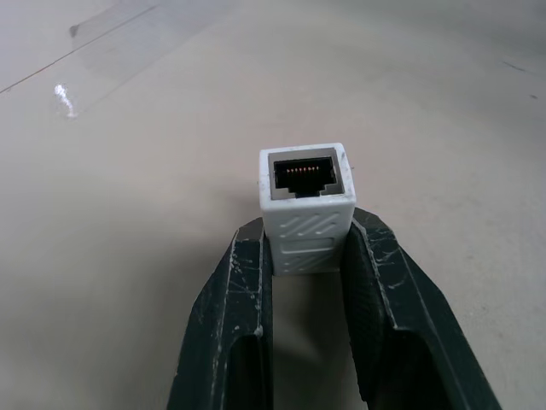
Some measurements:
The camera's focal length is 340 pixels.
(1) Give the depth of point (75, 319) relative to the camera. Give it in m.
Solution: 0.090 metres
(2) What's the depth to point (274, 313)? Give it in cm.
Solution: 8.8 centimetres
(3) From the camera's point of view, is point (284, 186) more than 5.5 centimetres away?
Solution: Yes
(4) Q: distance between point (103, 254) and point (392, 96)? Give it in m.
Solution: 0.128 metres
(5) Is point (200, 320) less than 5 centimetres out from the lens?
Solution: No
